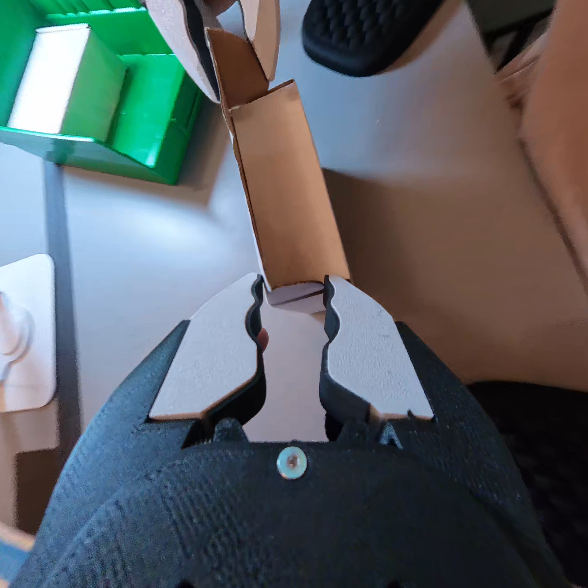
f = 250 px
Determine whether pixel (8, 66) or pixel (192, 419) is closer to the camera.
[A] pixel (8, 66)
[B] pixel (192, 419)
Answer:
[B]
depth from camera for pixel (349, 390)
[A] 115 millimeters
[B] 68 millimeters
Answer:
[B]
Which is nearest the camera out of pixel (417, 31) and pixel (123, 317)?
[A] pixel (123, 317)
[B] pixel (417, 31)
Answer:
[B]
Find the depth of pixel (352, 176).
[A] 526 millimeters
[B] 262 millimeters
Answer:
[B]
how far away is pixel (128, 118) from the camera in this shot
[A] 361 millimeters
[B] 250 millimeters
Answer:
[A]
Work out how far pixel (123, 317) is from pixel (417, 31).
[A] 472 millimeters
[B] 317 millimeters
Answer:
[A]
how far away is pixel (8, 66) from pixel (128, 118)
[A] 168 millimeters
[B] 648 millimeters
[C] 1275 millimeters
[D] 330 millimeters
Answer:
[A]
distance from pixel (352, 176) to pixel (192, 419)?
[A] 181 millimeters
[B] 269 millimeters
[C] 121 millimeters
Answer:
[B]
